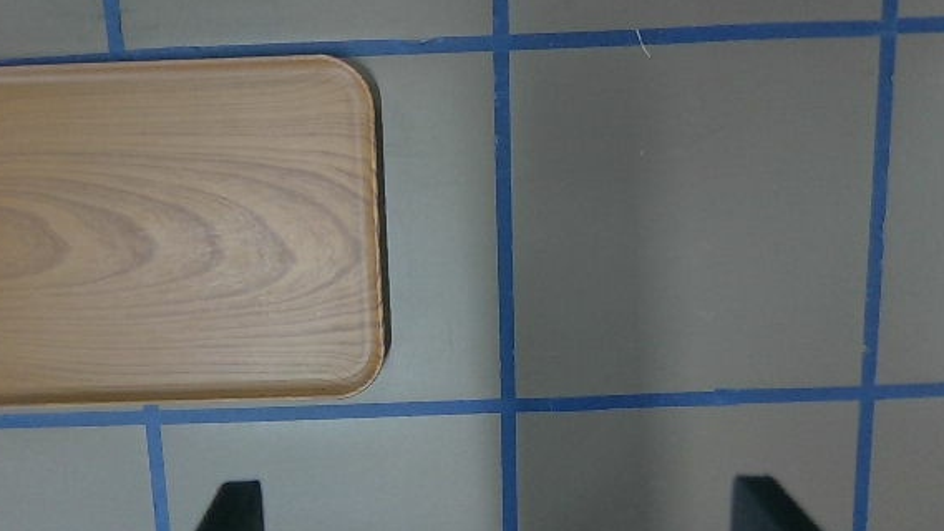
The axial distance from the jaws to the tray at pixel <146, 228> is 34.4 centimetres.
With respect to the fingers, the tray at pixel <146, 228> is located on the left.
